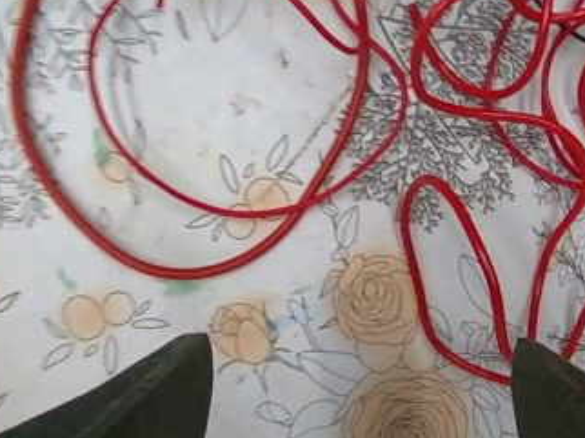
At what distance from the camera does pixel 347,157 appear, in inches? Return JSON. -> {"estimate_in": 8.0}
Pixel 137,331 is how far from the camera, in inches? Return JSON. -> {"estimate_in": 8.0}
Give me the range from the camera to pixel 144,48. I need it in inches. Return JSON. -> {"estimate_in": 7.9}
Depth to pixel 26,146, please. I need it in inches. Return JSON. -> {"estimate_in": 7.8}
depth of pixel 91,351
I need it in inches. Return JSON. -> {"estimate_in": 8.0}
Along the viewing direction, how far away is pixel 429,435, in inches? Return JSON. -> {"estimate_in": 8.1}
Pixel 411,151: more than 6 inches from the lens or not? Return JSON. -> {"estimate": true}
